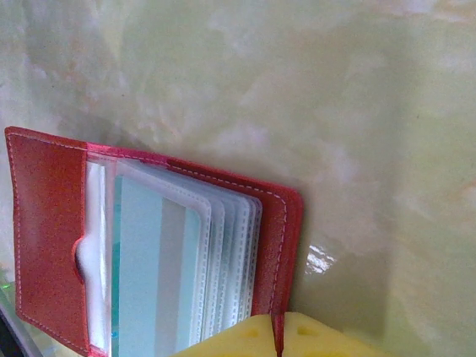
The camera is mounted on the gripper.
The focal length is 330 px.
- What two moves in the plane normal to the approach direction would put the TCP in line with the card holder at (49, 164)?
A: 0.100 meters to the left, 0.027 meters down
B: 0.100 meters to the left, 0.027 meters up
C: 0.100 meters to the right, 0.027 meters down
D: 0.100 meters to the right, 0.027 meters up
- B
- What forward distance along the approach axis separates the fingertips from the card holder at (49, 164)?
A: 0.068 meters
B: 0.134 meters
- A
